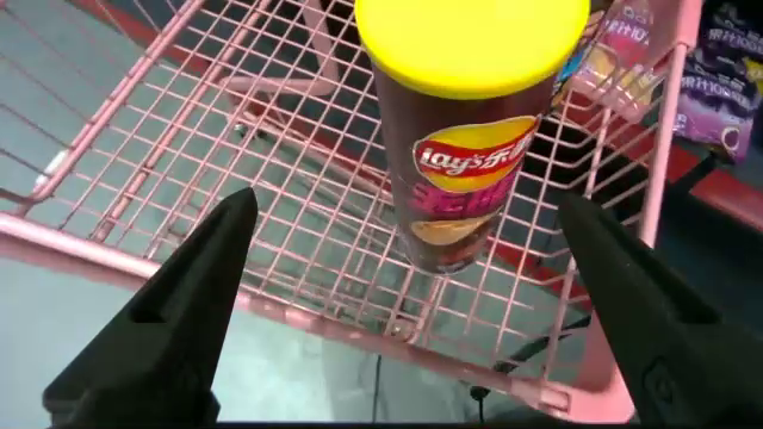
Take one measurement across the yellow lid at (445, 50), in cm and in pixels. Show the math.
Real size ≈ 5.9 cm
Endpoints: (367, 50), (571, 50)
Size in pixels = 571 - 367 = 204 px
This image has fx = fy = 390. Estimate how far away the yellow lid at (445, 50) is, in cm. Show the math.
Distance from the camera = focal length × real size / size in pixels = 390 × 5.9 / 204 = 11.3 cm
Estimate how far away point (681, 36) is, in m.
0.23
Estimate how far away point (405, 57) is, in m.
0.11
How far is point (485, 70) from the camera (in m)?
0.11
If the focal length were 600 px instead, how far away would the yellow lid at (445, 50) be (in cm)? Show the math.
Distance from the camera = focal length × real size / size in pixels = 600 × 5.9 / 204 = 17.4 cm
